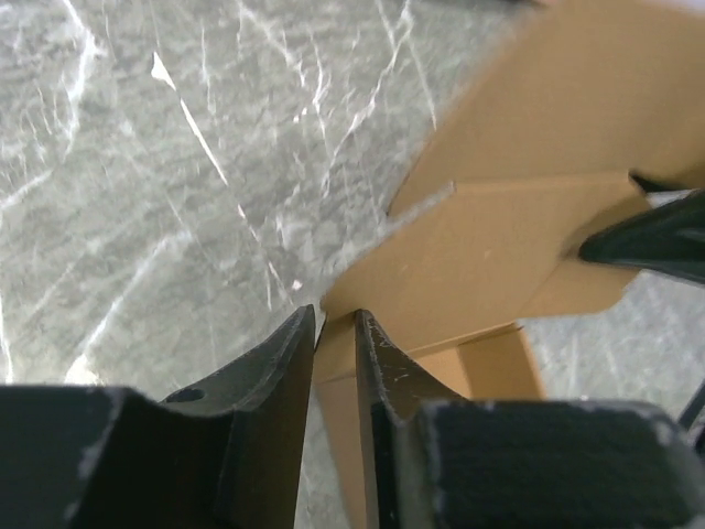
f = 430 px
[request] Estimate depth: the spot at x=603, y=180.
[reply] roughly 17.9 cm
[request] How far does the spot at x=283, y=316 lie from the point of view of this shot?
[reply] roughly 25.6 cm
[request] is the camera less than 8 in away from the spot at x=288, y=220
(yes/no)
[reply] no
